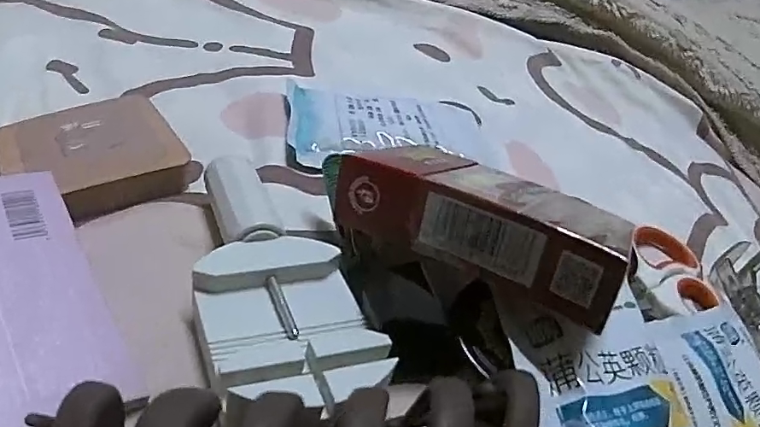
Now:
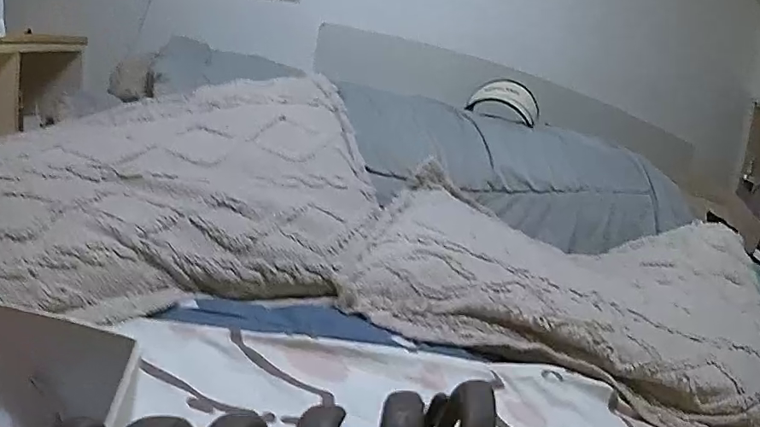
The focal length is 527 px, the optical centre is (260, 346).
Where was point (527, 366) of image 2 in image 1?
[590, 52]
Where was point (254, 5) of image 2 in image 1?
out of view
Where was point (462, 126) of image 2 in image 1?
out of view
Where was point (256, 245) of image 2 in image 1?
out of view
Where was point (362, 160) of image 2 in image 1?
out of view
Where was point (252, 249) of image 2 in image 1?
out of view
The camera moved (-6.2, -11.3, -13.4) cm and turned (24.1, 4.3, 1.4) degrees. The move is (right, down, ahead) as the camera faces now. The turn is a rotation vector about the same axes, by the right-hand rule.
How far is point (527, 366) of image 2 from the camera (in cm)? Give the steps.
In image 1: (590, 52)
Lens distortion: too large to triangulate
Depth by eye ≈ 53.5 cm
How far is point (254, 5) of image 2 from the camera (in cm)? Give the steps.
In image 1: out of view, so can't triangulate
Depth by eye ≈ 103.5 cm
